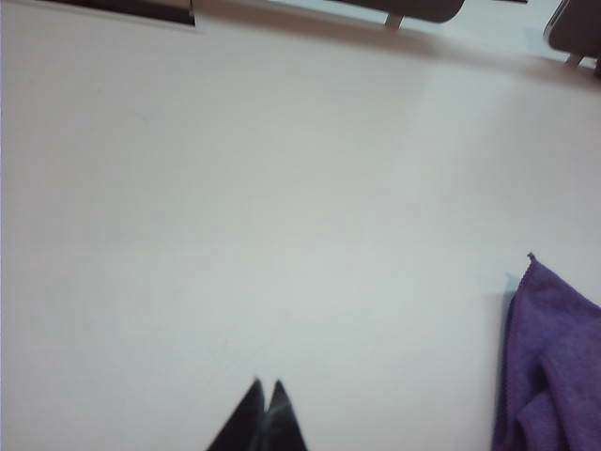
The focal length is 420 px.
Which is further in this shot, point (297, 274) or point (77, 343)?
point (297, 274)

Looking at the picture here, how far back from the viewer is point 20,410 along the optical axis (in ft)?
0.573

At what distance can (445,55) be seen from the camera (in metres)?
0.663

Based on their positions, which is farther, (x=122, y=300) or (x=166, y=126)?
(x=166, y=126)

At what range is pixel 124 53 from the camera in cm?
40.9

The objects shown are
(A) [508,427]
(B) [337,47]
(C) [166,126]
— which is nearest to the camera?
(A) [508,427]

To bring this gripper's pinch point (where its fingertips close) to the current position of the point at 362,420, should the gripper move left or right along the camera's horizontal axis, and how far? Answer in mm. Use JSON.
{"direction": "right", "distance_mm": 35}

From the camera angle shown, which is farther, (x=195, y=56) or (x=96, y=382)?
(x=195, y=56)

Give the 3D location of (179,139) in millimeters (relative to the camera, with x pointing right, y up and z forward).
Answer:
(-101, 68, 334)

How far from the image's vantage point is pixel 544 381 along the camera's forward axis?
0.796ft

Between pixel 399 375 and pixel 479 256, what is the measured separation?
137 mm

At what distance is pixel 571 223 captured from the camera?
39.7cm

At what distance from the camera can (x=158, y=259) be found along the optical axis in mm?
246

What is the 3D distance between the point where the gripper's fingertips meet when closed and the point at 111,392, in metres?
0.127

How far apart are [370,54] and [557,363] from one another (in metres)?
0.470

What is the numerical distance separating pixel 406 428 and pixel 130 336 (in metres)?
0.143

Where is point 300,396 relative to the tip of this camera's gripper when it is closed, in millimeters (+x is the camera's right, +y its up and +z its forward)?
(6, -45, 115)

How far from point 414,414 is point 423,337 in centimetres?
5.0

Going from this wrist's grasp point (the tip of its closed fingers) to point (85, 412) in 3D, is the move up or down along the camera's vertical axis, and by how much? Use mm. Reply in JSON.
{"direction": "down", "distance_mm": 41}

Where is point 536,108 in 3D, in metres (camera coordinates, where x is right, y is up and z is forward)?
(0.318, 0.165, 0.598)

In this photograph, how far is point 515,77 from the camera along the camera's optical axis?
67.5 cm

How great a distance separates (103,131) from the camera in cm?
31.7

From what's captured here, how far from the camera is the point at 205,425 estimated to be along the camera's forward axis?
7.47 inches

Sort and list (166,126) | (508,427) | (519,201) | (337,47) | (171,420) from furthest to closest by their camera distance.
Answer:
(337,47), (519,201), (166,126), (508,427), (171,420)

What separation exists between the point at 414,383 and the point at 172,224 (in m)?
0.171

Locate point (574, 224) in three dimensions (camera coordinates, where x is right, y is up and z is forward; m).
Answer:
(0.246, 0.003, 0.397)

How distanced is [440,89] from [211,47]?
0.291 m
